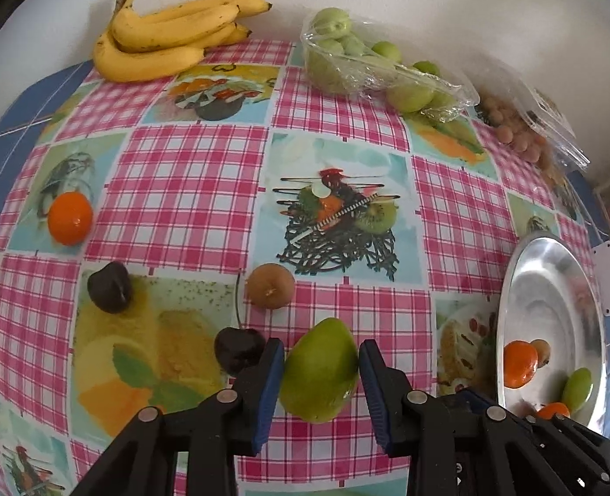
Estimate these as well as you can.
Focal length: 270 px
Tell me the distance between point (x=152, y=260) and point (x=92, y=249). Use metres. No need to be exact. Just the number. 0.06
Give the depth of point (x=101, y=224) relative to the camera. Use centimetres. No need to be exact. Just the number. 16
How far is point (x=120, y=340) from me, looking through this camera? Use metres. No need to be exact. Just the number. 0.13
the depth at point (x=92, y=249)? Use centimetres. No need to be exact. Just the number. 15
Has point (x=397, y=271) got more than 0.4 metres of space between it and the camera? no
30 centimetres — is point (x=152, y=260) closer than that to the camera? yes
